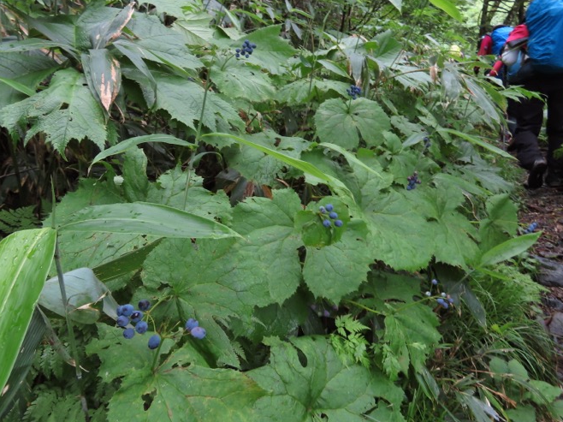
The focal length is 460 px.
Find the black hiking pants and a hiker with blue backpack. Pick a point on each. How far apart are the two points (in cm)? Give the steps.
Black hiking pants: at (535, 117), depth ≈ 329.6 cm
Hiker with blue backpack: at (546, 79), depth ≈ 313.9 cm
Gap across the image ≈ 24.0 cm
Depth gap = 329.6 − 313.9 = 15.7 cm
Total distance = √(gap across the image² + depth gap²) = √(24.0² + 15.7²) = 28.7 cm
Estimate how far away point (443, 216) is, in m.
1.560
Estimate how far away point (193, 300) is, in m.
0.995
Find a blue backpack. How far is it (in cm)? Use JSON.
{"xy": [555, 35], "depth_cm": 293.2}
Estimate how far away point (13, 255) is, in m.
0.661
